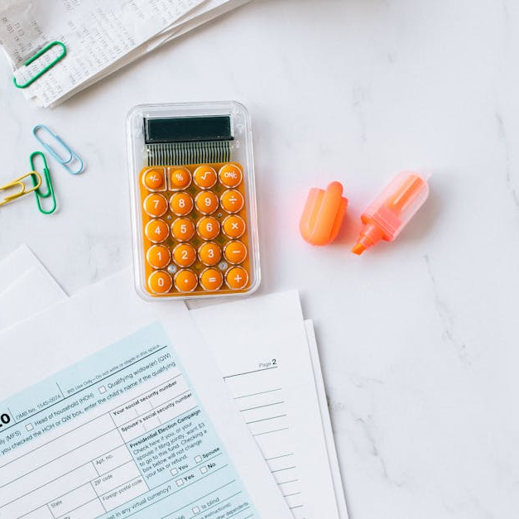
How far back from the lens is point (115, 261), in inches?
around 19.4 in
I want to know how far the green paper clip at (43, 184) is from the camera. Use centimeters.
around 49.1 cm
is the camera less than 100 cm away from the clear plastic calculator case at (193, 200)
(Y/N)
Y
